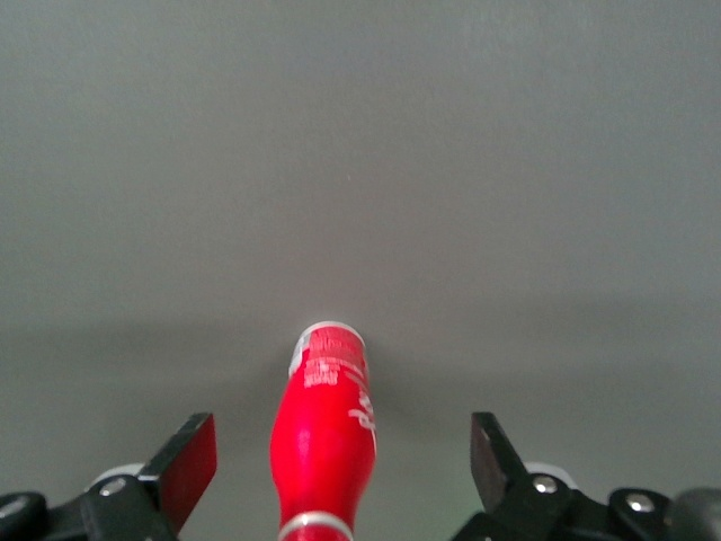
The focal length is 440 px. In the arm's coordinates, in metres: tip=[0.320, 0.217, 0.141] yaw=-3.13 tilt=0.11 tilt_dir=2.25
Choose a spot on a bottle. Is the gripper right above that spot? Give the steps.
Bottle: pixel (325, 435)
Going straight down, the gripper lands at: (338, 301)
Error right in the picture ≈ -0.006 m
Error up in the picture ≈ -0.022 m
Picture right, in the arm's axes = (cos(yaw), sin(yaw)) = (cos(-3.13), sin(-3.13)) = (-1.000, -0.012)
Picture up, in the arm's axes = (-sin(yaw), cos(yaw)) = (0.012, -1.000)
Move = error right × picture right + error up × picture up = -0.006 × (-1.000, -0.012) + (-0.022) × (0.012, -1.000) = (0.006, 0.022) m
New position = tip + move = (0.320, 0.217) + (0.006, 0.022) = (0.326, 0.239) m
Length of the move = √(0.006² + 0.022²) = 0.023 m
Lined up (within 0.02 m)? 0.023 ≥ 0.02, so no
